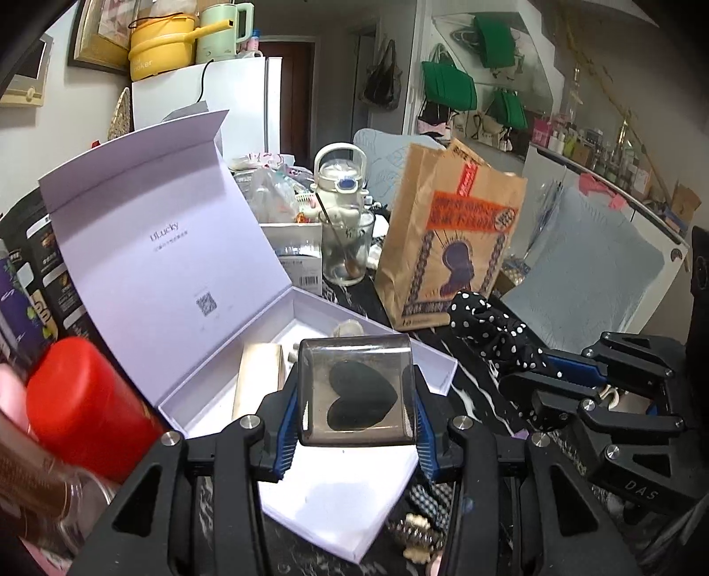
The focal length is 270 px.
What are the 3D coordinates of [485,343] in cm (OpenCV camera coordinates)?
(6.3, 2.1, 11.8)

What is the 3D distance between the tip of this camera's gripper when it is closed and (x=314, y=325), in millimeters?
233

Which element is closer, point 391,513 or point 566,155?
point 391,513

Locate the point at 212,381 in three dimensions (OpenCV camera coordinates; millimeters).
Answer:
(-152, 88, 257)

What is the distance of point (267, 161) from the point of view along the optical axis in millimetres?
727

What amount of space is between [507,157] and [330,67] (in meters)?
2.374

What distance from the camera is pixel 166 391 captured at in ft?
0.672

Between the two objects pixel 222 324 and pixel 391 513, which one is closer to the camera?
pixel 391 513

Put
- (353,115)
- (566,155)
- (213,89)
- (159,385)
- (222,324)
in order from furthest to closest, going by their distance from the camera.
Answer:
(353,115) > (566,155) > (213,89) > (222,324) > (159,385)

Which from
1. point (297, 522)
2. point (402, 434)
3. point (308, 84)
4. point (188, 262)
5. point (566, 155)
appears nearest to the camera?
point (402, 434)

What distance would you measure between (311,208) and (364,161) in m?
0.131

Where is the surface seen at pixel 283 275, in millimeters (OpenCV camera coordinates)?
(-87, -31, 332)

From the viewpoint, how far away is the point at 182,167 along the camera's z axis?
0.237m

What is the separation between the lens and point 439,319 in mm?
376

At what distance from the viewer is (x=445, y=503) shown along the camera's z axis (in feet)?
0.605

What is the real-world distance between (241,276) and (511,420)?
366mm

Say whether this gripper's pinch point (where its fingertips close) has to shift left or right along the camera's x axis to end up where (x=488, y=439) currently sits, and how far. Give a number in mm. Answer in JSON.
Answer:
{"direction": "right", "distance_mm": 40}

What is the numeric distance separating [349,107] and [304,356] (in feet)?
10.661

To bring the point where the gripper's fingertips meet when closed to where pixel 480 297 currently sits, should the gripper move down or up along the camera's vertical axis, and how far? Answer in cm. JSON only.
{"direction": "up", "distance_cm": 3.6}

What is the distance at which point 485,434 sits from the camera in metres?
0.068

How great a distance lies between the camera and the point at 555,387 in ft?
0.314

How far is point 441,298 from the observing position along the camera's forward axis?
0.351 metres

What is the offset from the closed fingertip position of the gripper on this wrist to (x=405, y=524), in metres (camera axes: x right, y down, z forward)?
(0.044, 0.152, 0.035)

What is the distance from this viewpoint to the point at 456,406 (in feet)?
0.949

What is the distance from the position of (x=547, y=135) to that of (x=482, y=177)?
161.7 centimetres

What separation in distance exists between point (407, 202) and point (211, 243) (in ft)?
0.731

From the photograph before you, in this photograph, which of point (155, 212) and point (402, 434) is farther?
point (155, 212)
